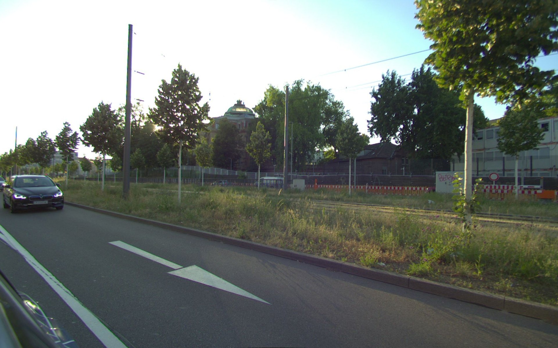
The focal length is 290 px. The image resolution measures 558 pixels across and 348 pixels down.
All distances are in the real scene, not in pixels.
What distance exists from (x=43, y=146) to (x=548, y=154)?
55.7 metres

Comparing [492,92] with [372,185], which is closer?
[492,92]

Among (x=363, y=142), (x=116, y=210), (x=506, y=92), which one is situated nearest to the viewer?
(x=506, y=92)

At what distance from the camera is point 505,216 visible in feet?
38.4

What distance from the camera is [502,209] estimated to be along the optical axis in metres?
13.8

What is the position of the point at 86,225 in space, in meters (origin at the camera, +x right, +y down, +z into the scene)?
(-5.86, 1.58, 9.04)

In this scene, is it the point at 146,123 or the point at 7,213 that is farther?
the point at 146,123

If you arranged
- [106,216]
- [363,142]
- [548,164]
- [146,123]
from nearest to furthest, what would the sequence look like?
[106,216]
[363,142]
[548,164]
[146,123]

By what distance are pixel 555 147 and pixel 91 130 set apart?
145ft

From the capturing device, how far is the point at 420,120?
40.7 metres

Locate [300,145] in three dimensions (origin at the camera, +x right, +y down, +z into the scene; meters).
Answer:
(4.95, -5.29, 56.41)

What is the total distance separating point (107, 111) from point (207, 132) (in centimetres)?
1050

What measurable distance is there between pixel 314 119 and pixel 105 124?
45.6 metres

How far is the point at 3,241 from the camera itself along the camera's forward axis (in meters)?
6.80

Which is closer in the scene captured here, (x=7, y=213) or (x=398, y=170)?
(x=7, y=213)

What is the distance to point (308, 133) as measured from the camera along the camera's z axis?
5553 cm

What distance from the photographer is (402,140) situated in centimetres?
3657

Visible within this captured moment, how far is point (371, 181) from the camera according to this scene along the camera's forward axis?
37.1m

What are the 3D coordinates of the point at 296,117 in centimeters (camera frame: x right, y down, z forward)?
(441, -1088, 5826)

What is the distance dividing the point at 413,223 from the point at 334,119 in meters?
73.0

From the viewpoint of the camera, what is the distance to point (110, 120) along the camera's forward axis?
750 inches

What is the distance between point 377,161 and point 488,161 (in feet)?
81.0

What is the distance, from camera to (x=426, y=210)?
1396 cm
